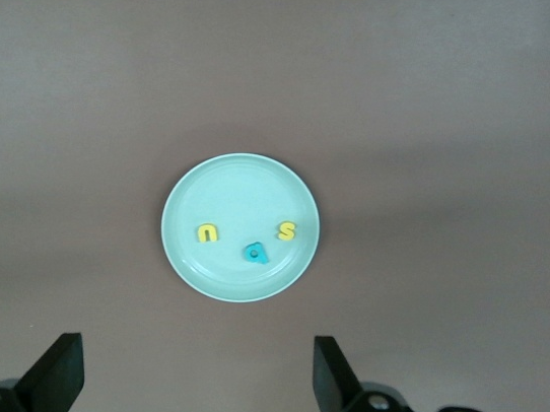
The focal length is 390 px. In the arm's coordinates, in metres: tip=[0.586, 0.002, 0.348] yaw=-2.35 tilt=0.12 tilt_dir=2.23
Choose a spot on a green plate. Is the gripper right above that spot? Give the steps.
Green plate: pixel (236, 189)
Where the gripper would land: (220, 184)
Gap right in the image: about 0.020 m
Gap up in the image: about -0.006 m
Image right, in the arm's axes = (cos(yaw), sin(yaw)) = (cos(-2.35), sin(-2.35)) = (-0.703, -0.711)
Image up, in the arm's axes = (-sin(yaw), cos(yaw)) = (0.711, -0.703)
Move = gap right * image right + gap up * image up = 0.020 * (-0.703, -0.711) + (-0.006) * (0.711, -0.703) = (-0.018, -0.010) m
Goal = tip + move = (0.586, 0.002) + (-0.018, -0.010) = (0.568, -0.008) m
Length of the move = sqrt((-0.018)^2 + (-0.010)^2) = 0.021 m
Lined up (within 0.02 m)? 0.021 >= 0.02, so no
